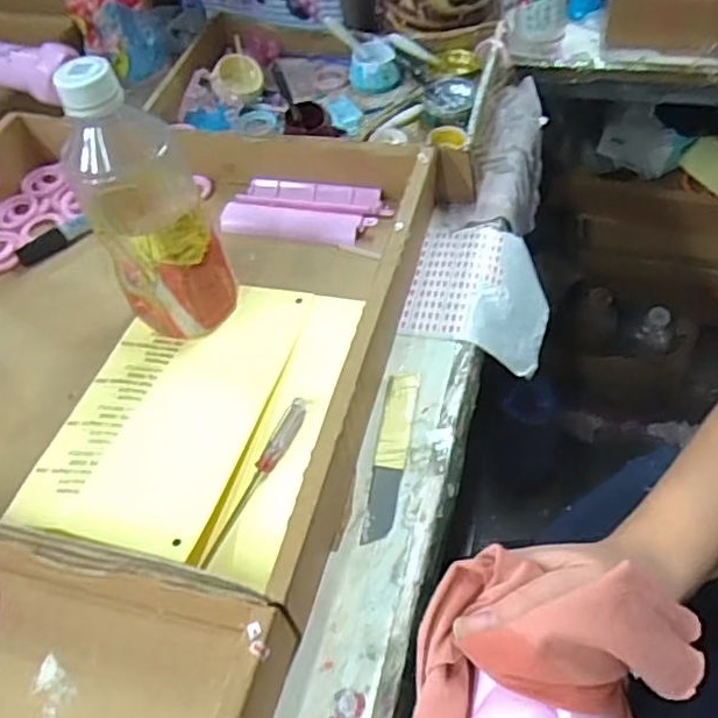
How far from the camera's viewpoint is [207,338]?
47.0 centimetres

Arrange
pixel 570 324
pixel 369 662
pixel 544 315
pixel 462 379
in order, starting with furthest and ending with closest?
pixel 570 324, pixel 544 315, pixel 462 379, pixel 369 662

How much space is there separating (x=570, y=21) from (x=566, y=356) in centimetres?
47.6

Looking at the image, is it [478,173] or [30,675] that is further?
[478,173]

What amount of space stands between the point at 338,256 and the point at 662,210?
1.841 feet

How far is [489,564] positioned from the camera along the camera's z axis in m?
0.265

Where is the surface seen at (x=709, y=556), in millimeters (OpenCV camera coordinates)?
(151, 85, 292)

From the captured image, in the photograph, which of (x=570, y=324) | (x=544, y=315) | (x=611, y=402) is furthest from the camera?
(x=611, y=402)

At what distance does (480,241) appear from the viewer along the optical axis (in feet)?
1.682

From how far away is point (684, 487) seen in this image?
32.1 centimetres

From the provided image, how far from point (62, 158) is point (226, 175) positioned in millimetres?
156

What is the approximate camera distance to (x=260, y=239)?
0.527 m

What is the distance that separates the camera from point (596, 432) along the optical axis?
1.178 meters

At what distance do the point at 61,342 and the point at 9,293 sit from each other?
78 mm

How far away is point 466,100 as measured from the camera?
592 millimetres

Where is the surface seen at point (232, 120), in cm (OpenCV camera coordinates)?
(-11.3, -21.4, 60.7)

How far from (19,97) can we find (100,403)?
12.94 inches

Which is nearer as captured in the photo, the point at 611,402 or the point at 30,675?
the point at 30,675

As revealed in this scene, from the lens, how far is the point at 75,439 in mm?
424

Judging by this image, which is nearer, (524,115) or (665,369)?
(524,115)

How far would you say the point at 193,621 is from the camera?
1.182 feet

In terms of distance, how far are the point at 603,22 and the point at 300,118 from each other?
0.339 metres

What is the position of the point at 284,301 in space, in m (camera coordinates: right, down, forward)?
(-0.053, -0.042, 0.490)
